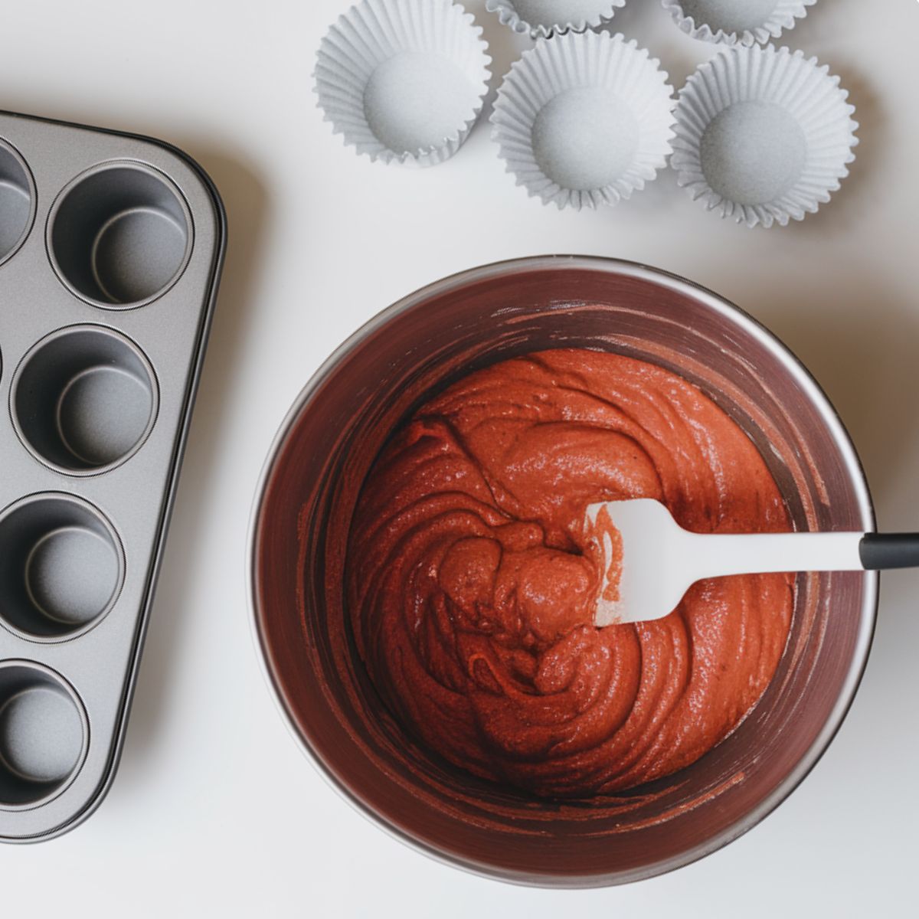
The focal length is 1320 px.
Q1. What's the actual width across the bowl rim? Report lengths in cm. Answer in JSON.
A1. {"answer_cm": 22.6}

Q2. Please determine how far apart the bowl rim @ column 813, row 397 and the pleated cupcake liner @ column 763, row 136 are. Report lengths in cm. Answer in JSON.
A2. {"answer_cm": 15.3}

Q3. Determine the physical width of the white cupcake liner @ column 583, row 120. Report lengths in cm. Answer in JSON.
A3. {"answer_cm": 7.5}

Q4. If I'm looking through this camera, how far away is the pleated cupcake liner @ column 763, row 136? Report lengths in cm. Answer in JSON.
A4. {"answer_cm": 57.0}

